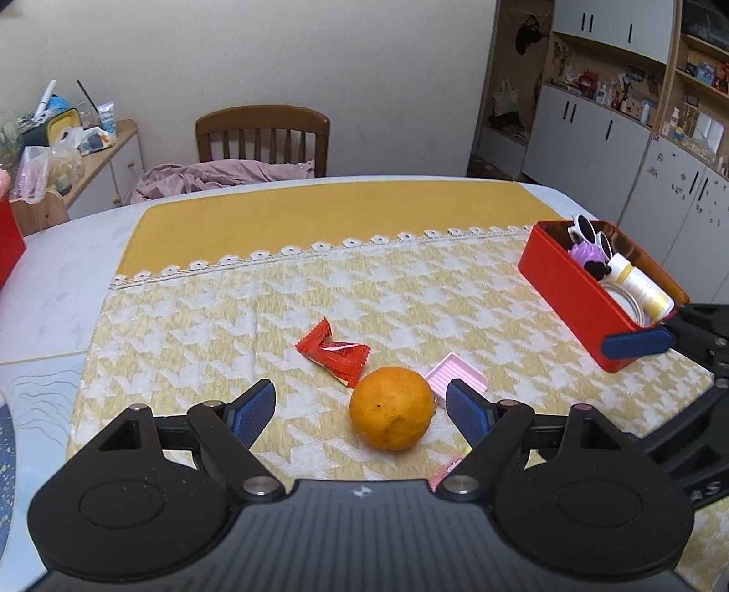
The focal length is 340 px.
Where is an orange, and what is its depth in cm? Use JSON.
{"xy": [392, 409], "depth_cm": 18.9}
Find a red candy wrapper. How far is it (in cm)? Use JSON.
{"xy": [333, 354], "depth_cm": 25.5}
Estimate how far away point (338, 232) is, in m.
0.41
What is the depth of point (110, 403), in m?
0.21
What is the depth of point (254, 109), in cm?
89.6
